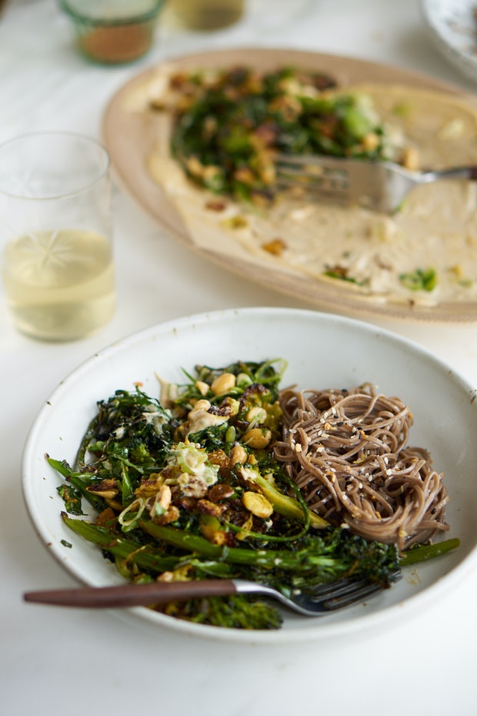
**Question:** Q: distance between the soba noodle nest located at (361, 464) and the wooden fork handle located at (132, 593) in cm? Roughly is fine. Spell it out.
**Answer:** eighteen centimetres

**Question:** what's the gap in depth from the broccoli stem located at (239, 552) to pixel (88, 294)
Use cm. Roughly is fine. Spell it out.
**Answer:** seventeen centimetres

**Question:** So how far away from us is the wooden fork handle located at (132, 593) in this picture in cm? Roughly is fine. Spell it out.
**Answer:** fifty-five centimetres

